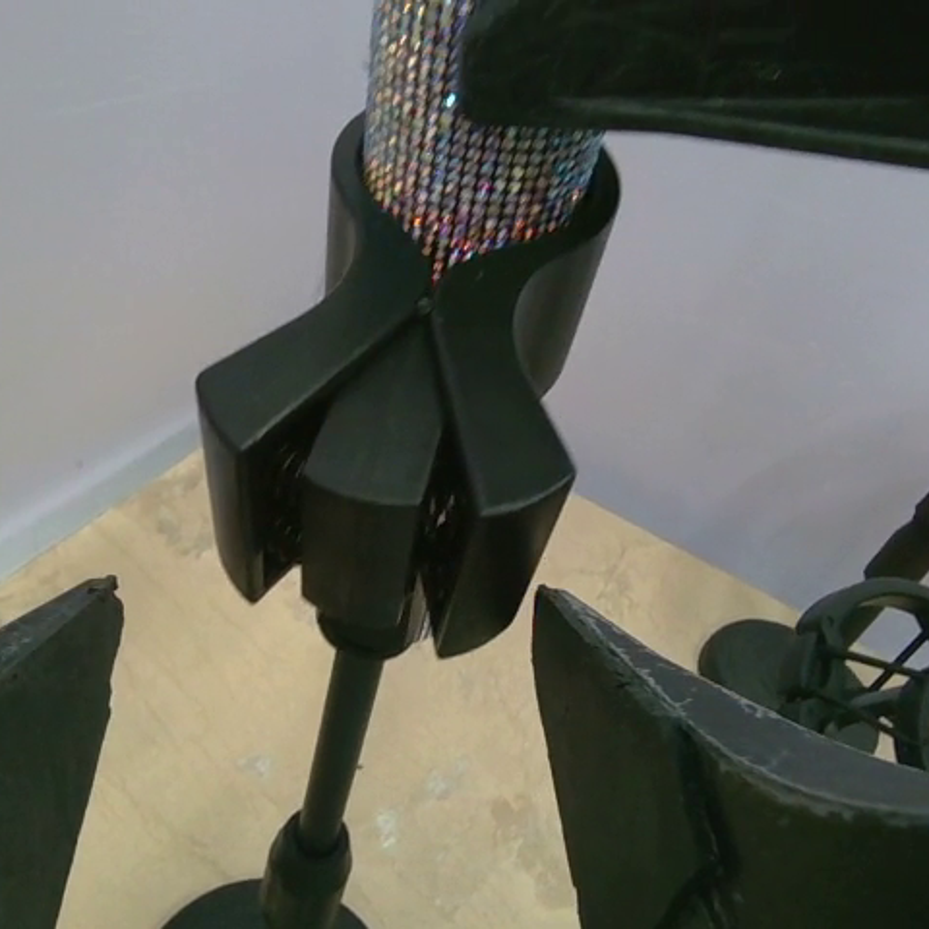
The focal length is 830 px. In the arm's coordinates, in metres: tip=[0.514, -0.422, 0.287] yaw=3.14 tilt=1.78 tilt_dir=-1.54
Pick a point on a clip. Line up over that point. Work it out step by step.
Clip: pixel (389, 446)
Going straight down, the gripper lands at: (326, 608)
Error right in the picture ~ 0.002 m
Error up in the picture ~ -0.017 m (measured in the arm's xy plane; from this camera angle, the point appears above the landing spot)
Picture right, in the arm's axes = (cos(yaw), sin(yaw)) = (cos(3.14), sin(3.14)) = (-1.000, 0.002)
Picture up, in the arm's axes = (-sin(yaw), cos(yaw)) = (-0.002, -1.000)
Move = error right * picture right + error up * picture up = 0.002 * (-1.000, 0.002) + (-0.017) * (-0.002, -1.000) = (-0.002, 0.017) m
New position = tip + move = (0.514, -0.422) + (-0.002, 0.017) = (0.512, -0.405) m
Distance to move = sqrt((-0.002)**2 + 0.017**2) = 0.017 m
Lined up before the move (within 0.02 m)? 0.017 < 0.02, so yes
